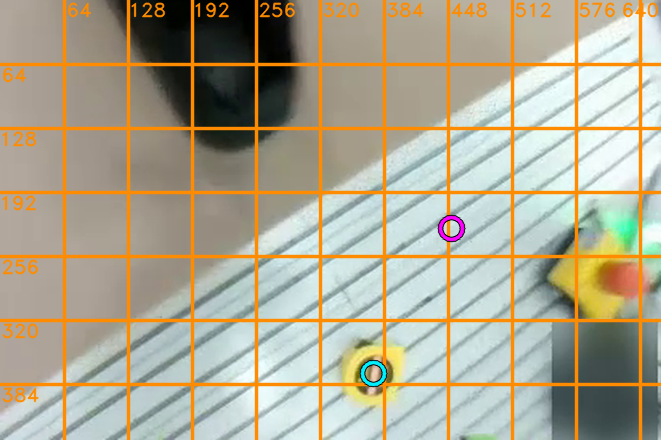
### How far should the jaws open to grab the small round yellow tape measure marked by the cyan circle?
60mm

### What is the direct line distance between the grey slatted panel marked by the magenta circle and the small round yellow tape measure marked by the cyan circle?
162mm

